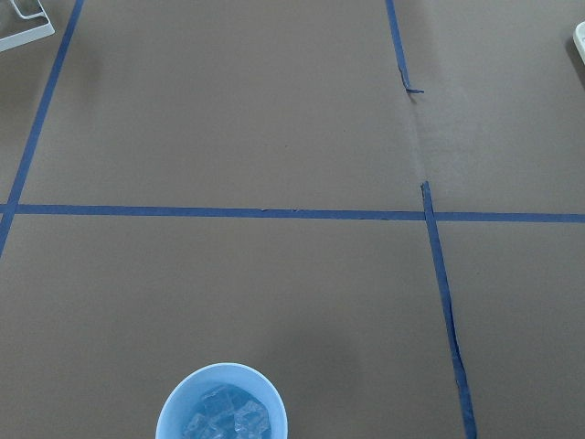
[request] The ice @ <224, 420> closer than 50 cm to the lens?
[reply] yes
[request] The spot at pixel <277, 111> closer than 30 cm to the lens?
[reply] no
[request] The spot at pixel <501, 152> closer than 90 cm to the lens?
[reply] yes
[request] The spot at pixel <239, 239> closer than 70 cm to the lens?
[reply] yes
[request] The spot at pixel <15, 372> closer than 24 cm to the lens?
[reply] no
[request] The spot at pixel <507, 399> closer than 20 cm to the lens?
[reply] no
